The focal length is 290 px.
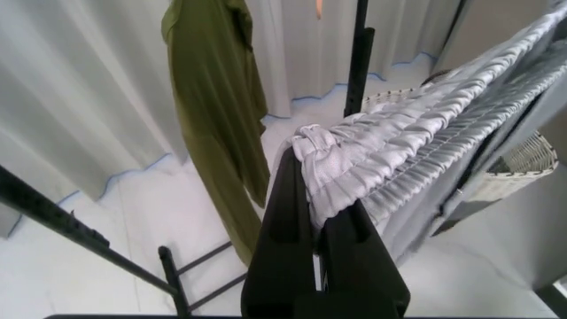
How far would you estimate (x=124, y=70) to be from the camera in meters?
1.001

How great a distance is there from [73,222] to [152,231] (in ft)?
2.081

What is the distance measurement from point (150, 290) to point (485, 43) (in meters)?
1.754

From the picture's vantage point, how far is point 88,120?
1.106 metres

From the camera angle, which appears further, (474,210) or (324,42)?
(324,42)

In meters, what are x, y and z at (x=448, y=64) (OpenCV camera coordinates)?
(0.883, -0.505, 1.486)

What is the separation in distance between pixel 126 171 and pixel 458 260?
1.440m

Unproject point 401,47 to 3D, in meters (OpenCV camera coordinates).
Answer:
(0.684, -0.634, 1.597)

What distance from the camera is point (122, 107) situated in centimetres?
112.9

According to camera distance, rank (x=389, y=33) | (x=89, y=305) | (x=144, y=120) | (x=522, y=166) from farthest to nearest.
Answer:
(x=389, y=33) → (x=144, y=120) → (x=89, y=305) → (x=522, y=166)

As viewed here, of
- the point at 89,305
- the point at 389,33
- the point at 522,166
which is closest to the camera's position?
the point at 522,166

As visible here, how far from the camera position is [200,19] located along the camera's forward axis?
45.7cm

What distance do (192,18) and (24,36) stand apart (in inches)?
29.32

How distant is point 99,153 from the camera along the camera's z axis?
123.5 cm

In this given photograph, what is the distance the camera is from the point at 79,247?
1.160 metres

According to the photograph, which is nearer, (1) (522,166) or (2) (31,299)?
(1) (522,166)

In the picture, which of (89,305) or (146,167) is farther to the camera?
(146,167)

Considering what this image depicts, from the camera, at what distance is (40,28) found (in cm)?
84.3

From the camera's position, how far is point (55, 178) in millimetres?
1220

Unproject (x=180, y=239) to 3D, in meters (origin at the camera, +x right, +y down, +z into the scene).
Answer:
(-0.395, 0.315, 1.148)

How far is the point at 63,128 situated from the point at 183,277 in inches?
28.60

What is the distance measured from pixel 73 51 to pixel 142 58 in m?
0.201

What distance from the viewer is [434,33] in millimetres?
1638
